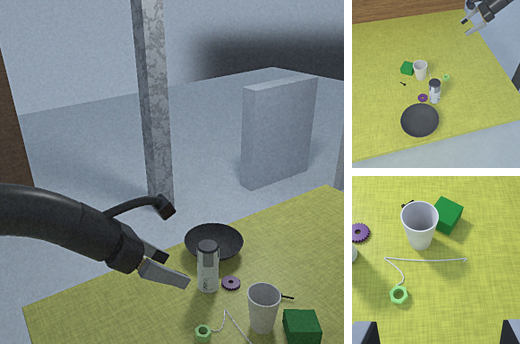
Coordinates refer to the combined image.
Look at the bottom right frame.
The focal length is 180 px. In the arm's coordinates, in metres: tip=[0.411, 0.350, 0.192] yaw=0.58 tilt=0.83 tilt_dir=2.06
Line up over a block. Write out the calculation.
Block: at (447, 215)
Where the gripper would land if lowered vertically: (426, 339)
Error right in the picture ≈ 0.042 m
Error up in the picture ≈ 0.259 m
Picture right, in the arm's axes = (cos(yaw), sin(yaw)) = (cos(0.58), sin(0.58)) = (0.836, 0.548)
Picture up, in the arm's axes = (-sin(yaw), cos(yaw)) = (-0.548, 0.836)
Move = error right * picture right + error up * picture up = 0.042 * (0.836, 0.548) + 0.259 * (-0.548, 0.836) = (-0.107, 0.240) m
Goal = tip + move = (0.411, 0.350) + (-0.107, 0.240) = (0.304, 0.590) m
Distance to move = sqrt((-0.107)^2 + 0.240^2) = 0.263 m
Lined up before the move (within 0.02 m)? 0.263 >= 0.02, so no
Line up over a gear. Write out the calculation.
Gear: at (360, 236)
Where the gripper would land if lowered vertically: (426, 339)
Error right in the picture ≈ -0.151 m
Error up in the picture ≈ 0.213 m
Picture right, in the arm's axes = (cos(yaw), sin(yaw)) = (cos(0.58), sin(0.58)) = (0.836, 0.548)
Picture up, in the arm's axes = (-sin(yaw), cos(yaw)) = (-0.548, 0.836)
Move = error right * picture right + error up * picture up = -0.151 * (0.836, 0.548) + 0.213 * (-0.548, 0.836) = (-0.243, 0.095) m
Goal = tip + move = (0.411, 0.350) + (-0.243, 0.095) = (0.168, 0.445) m
Distance to move = sqrt((-0.243)^2 + 0.095^2) = 0.261 m
Lined up before the move (within 0.02 m)? 0.261 >= 0.02, so no
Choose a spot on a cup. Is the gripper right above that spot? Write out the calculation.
Cup: at (419, 221)
Where the gripper would land if lowered vertically: (426, 339)
Error right in the picture ≈ -0.021 m
Error up in the picture ≈ 0.238 m
Picture right, in the arm's axes = (cos(yaw), sin(yaw)) = (cos(0.58), sin(0.58)) = (0.836, 0.548)
Picture up, in the arm's axes = (-sin(yaw), cos(yaw)) = (-0.548, 0.836)
Move = error right * picture right + error up * picture up = -0.021 * (0.836, 0.548) + 0.238 * (-0.548, 0.836) = (-0.148, 0.187) m
Goal = tip + move = (0.411, 0.350) + (-0.148, 0.187) = (0.263, 0.537) m
Distance to move = sqrt((-0.148)^2 + 0.187^2) = 0.238 m
Lined up (within 0.02 m)? 0.238 >= 0.02, so no
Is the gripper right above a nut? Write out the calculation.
Nut: at (396, 290)
Where the gripper would land if lowered vertically: (426, 339)
Error right in the picture ≈ -0.062 m
Error up in the picture ≈ 0.091 m
Picture right, in the arm's axes = (cos(yaw), sin(yaw)) = (cos(0.58), sin(0.58)) = (0.836, 0.548)
Picture up, in the arm's axes = (-sin(yaw), cos(yaw)) = (-0.548, 0.836)
Move = error right * picture right + error up * picture up = -0.062 * (0.836, 0.548) + 0.091 * (-0.548, 0.836) = (-0.102, 0.042) m
Goal = tip + move = (0.411, 0.350) + (-0.102, 0.042) = (0.309, 0.392) m
Distance to move = sqrt((-0.102)^2 + 0.042^2) = 0.110 m
Lined up (within 0.02 m)? 0.110 >= 0.02, so no
